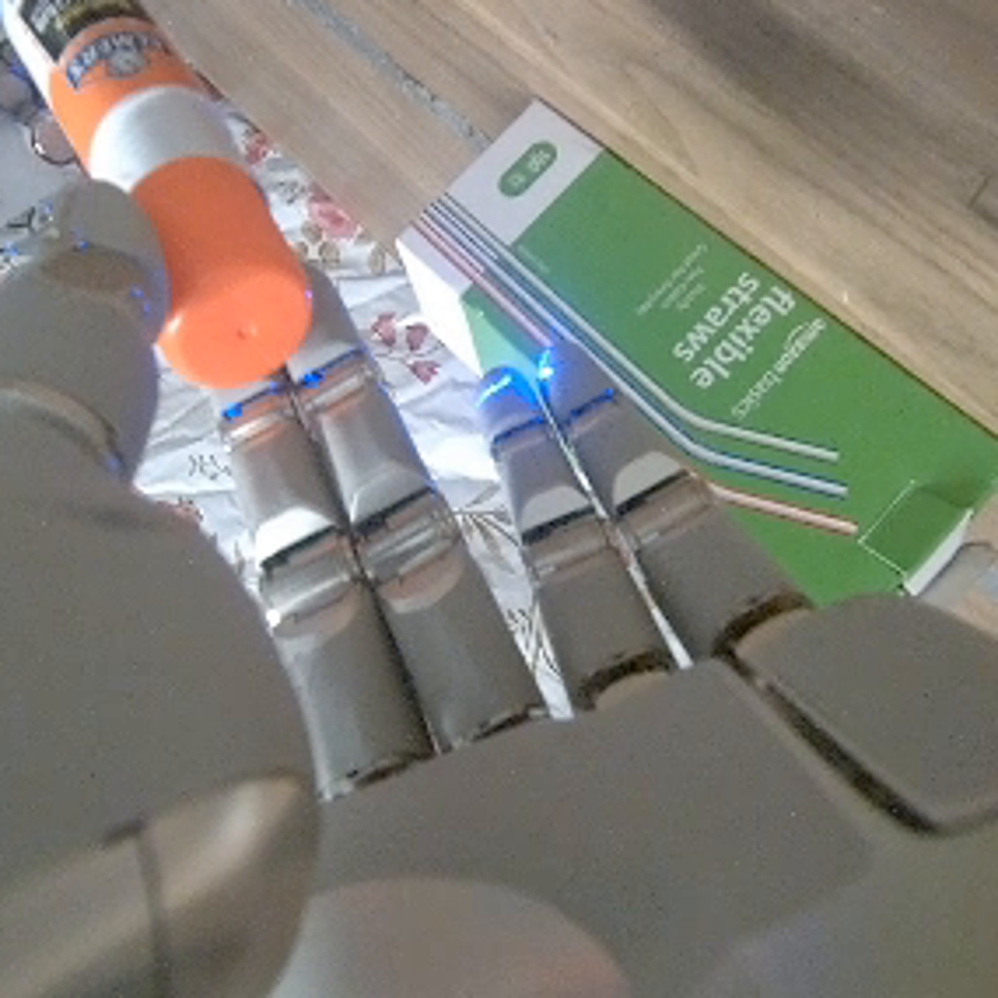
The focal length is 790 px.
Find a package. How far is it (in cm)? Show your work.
Position in the image: (551, 250)
Endpoints: (450, 191), (951, 556)
Size in pixels = √((951 − 450)² + (556 − 191)²) = 620 px
Physical size ≈ 19.5 cm
Distance = focal length × physical size ÷ size in pixels = 790 × 19.5 ÷ 620 = 24.8 cm
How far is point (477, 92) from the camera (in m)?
0.322
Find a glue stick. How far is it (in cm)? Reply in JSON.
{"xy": [124, 89], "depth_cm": 14.7}
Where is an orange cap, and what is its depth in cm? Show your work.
Position in the image: (239, 313)
Endpoints: (207, 157), (244, 382)
Size in pixels = √((244 − 207)² + (382 − 157)²) = 228 px
Physical size ≈ 3.7 cm
Distance = focal length × physical size ÷ size in pixels = 790 × 3.7 ÷ 228 = 12.8 cm
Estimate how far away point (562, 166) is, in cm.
27.6
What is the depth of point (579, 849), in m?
0.061
